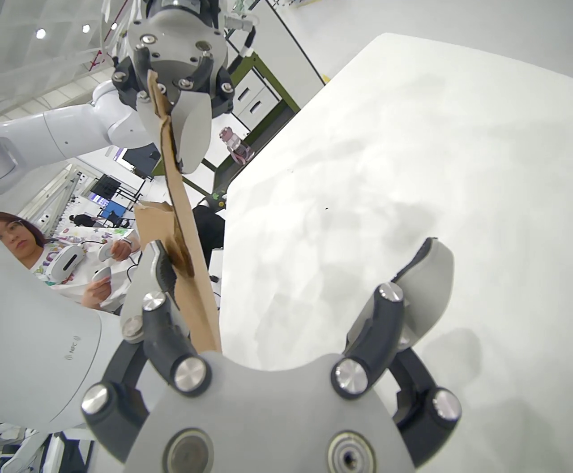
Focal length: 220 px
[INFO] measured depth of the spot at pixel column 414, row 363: 7.4 centimeters.
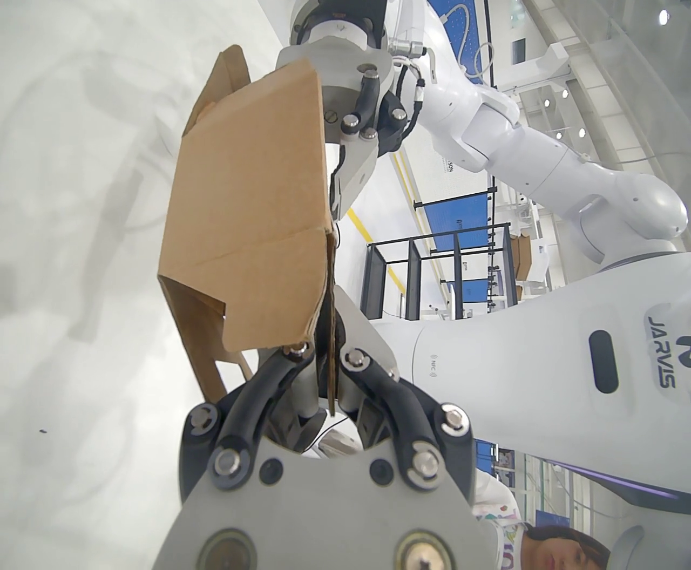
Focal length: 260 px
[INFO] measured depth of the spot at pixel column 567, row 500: 330.8 centimeters.
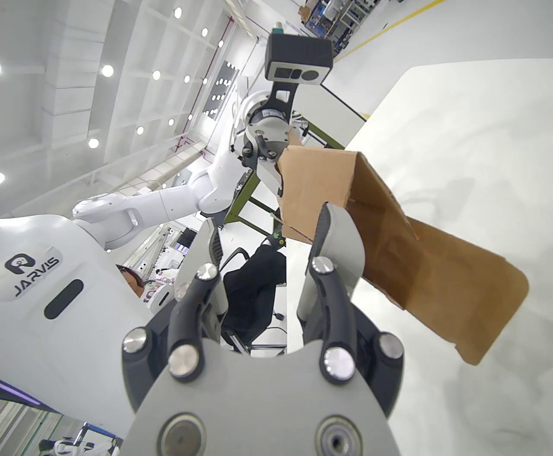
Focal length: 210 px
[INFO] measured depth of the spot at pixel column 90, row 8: 295.5 centimeters.
